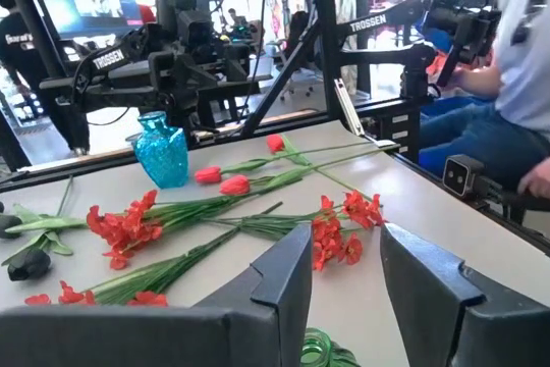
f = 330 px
**Question:** In this image, which is closer: the blue vase or the computer monitor seen at column 85, row 18?
**Answer:** blue vase

**Question:** Roughly how long would you say the blue vase is, in cm? Leave out the unit.
**Answer:** 13.1

**Question:** If I'm looking through this camera, how far away is the stem seen at column 68, row 184, in cm? Leave out the unit.
**Answer:** 62.2

**Question:** Check whether the width of the blue vase is under 20 centimeters. (yes/no)
**Answer:** yes

